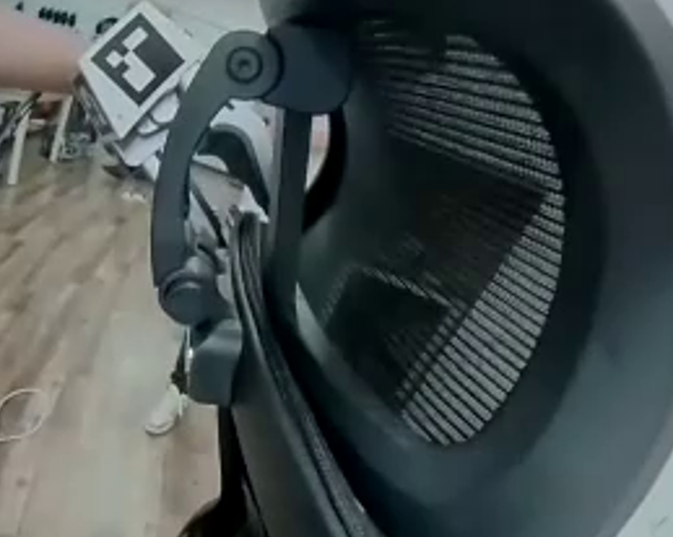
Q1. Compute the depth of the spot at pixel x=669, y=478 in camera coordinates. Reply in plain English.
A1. The depth is 3.0 ft.

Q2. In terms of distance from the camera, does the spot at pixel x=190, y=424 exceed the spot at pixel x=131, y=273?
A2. No

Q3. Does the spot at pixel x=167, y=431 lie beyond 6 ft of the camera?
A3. No

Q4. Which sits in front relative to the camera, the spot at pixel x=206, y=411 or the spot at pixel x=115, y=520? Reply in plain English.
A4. It looks like the spot at pixel x=115, y=520 is nearer.

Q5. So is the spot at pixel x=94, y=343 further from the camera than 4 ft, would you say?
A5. Yes

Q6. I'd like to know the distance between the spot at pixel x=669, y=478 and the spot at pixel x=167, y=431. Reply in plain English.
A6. About 6.1 ft.

